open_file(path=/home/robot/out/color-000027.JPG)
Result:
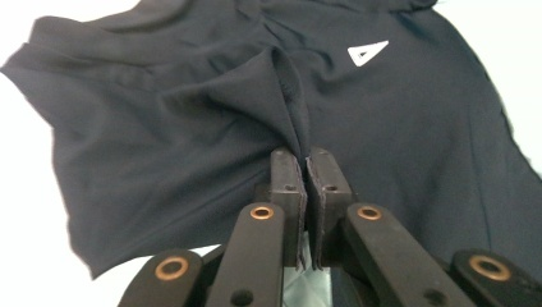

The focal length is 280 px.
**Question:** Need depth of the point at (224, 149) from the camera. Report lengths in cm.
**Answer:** 13.3 centimetres

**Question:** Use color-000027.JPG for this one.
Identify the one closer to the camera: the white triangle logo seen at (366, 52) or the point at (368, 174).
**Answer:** The point at (368, 174)

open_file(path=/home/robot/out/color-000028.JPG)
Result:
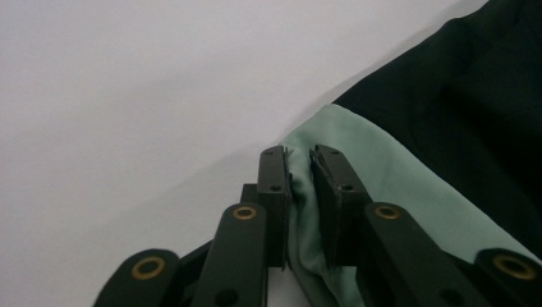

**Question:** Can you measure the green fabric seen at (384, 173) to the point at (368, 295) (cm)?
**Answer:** 5.5 centimetres

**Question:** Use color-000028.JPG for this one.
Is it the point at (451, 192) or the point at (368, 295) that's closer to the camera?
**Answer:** The point at (368, 295)

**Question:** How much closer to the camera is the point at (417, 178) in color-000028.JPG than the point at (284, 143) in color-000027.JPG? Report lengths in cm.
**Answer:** 2.4 centimetres

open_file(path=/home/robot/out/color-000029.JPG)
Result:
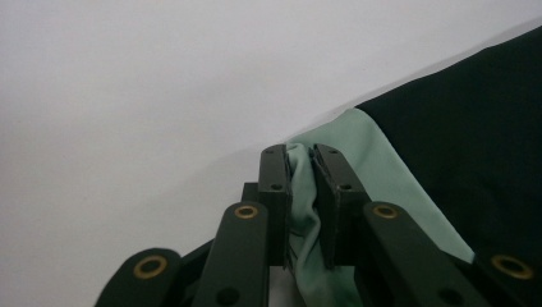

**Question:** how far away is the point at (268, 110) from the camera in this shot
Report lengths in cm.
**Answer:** 13.4 centimetres

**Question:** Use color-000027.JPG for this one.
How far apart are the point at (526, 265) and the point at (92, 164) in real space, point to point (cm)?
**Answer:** 21.0 centimetres

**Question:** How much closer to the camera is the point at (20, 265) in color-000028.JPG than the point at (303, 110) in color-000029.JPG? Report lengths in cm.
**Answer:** 5.0 centimetres

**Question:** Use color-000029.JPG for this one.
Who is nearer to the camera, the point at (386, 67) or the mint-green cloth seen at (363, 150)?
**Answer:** The mint-green cloth seen at (363, 150)

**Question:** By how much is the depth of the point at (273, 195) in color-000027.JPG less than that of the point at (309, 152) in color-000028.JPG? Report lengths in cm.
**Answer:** 2.2 centimetres

